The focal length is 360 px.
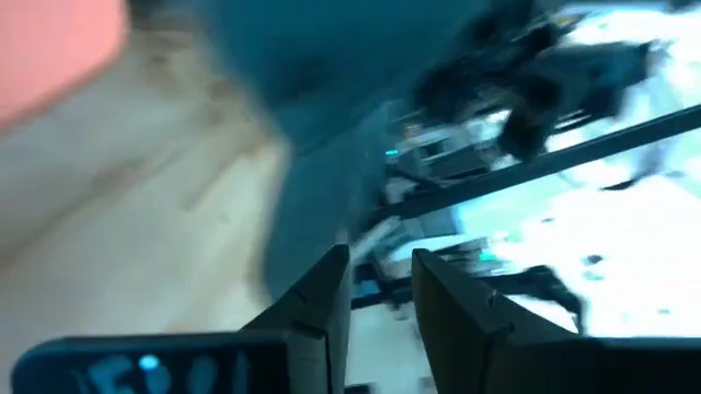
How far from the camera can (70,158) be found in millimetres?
227

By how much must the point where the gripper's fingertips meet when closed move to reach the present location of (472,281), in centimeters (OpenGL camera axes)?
(1.7, 0.0, 2.9)

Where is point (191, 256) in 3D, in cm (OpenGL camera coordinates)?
(-13.9, -4.8, -30.3)

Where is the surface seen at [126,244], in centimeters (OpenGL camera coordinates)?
(-15.9, -3.1, -24.7)

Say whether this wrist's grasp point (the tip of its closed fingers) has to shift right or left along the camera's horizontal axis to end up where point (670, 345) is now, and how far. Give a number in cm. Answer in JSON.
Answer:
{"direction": "right", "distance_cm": 2.2}

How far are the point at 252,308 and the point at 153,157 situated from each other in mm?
173

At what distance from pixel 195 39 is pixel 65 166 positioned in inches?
10.30

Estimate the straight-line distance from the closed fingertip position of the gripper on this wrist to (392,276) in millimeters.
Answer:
808

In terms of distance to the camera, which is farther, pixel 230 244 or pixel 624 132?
pixel 624 132

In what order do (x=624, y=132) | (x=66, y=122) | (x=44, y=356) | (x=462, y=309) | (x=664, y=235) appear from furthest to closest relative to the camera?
(x=664, y=235) → (x=624, y=132) → (x=66, y=122) → (x=462, y=309) → (x=44, y=356)

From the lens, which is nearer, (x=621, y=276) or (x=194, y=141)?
(x=194, y=141)

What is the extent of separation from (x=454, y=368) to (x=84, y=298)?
226mm

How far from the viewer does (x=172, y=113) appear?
0.34 meters

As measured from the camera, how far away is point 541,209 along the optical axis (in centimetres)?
352.2

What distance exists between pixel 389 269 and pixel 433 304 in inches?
32.32

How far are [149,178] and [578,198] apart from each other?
390.3 centimetres

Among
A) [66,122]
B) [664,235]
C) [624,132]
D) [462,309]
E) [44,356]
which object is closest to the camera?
[44,356]

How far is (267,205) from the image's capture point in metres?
0.46

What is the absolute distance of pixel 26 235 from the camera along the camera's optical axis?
7.50 inches

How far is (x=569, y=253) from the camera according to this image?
344.6 centimetres

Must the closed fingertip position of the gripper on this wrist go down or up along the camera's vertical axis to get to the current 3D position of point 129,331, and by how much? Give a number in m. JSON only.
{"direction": "down", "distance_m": 0.066}

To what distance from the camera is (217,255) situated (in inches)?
13.23

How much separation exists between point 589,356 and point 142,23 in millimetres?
407

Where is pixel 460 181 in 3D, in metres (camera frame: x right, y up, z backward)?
(0.229, 0.041, -0.760)

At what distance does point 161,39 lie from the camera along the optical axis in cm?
35.8

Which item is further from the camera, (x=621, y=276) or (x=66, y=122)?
(x=621, y=276)

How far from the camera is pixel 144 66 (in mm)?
320
